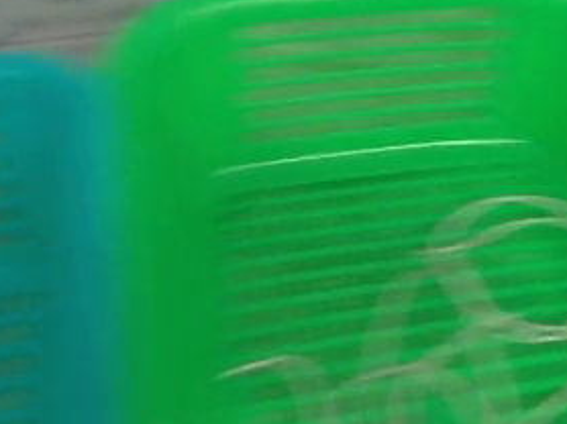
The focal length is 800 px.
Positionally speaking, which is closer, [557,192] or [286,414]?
[286,414]

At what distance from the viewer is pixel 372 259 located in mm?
387

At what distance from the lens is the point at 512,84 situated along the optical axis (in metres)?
0.411

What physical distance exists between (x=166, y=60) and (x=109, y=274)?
12.4 cm

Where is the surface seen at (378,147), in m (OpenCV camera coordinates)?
(0.051, -0.034, 0.424)

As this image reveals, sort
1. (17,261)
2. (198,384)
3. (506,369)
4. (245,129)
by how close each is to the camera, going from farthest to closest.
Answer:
(245,129)
(17,261)
(506,369)
(198,384)

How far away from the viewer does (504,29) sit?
39.0 cm

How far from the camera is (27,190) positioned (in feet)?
1.157

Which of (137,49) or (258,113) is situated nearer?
(137,49)

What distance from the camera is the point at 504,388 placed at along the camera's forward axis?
34.9 cm

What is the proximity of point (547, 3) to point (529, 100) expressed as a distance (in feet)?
0.183

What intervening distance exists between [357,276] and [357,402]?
0.205ft

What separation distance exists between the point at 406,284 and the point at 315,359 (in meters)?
0.058

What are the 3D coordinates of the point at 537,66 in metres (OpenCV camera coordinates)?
(0.130, -0.075, 0.401)

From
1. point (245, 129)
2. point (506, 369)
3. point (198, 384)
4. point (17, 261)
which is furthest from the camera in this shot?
point (245, 129)

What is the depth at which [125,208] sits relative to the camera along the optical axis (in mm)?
284

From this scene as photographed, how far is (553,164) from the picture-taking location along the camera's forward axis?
418mm

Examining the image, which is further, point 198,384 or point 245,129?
point 245,129

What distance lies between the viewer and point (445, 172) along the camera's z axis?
0.419 meters

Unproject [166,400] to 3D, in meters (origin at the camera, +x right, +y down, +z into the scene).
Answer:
(-0.037, 0.059, 0.259)

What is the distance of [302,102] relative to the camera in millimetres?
402

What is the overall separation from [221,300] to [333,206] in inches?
3.01

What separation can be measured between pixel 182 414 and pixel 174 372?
1.5cm
